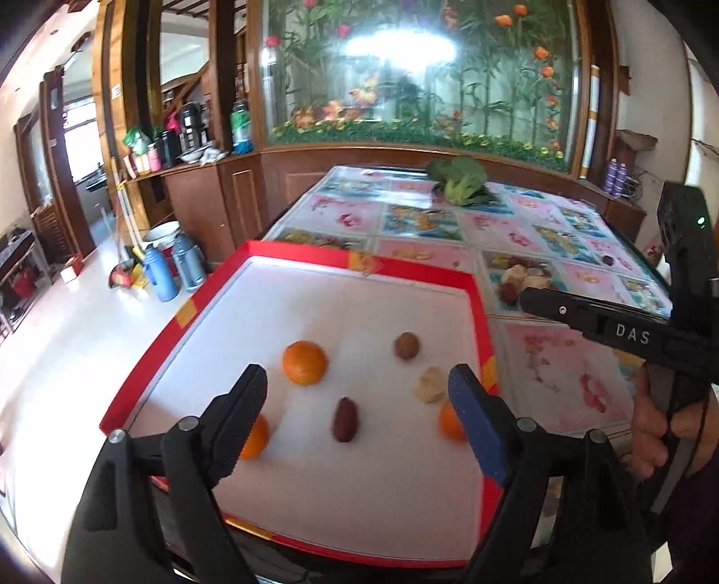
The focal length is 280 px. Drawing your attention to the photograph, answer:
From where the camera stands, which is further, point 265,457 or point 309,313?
point 309,313

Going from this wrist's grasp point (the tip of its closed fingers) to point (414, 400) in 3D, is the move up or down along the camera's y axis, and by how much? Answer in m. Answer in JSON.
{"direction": "down", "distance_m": 0.037}

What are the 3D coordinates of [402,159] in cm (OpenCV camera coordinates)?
(22.0, -64.9, 118.7)

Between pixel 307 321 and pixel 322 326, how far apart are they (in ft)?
0.048

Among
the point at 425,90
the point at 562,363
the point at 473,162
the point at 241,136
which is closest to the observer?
the point at 562,363

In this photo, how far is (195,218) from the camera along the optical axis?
1351mm

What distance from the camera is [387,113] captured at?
1.129m

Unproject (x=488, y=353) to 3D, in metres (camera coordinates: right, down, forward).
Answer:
(0.098, 0.043, 0.187)

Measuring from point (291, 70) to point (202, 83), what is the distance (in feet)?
2.083

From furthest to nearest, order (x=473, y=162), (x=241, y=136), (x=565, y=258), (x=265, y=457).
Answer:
1. (x=241, y=136)
2. (x=473, y=162)
3. (x=565, y=258)
4. (x=265, y=457)

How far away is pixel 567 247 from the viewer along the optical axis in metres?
0.381

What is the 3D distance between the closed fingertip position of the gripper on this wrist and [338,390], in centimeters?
6.4

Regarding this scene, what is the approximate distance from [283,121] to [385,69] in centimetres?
58.3

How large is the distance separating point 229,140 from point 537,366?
158.4cm

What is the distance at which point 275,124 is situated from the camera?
1.198 m

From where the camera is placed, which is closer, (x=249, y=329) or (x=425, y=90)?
(x=249, y=329)

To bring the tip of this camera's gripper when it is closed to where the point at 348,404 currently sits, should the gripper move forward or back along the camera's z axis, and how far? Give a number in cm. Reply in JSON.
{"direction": "forward", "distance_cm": 3.5}

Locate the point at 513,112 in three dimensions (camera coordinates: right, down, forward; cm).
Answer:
(80.9, -94.7, 102.0)

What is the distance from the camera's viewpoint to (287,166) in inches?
50.03

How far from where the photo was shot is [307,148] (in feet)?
3.924

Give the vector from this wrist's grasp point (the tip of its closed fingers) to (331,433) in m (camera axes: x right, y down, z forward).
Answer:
(-0.015, 0.052, 0.028)

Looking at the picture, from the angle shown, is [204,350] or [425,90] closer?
[204,350]

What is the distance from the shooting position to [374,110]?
111.9cm

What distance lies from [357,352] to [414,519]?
13.2 cm

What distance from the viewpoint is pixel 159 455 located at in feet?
0.178

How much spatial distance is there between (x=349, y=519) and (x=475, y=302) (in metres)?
0.209

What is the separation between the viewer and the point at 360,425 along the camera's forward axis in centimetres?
16.4
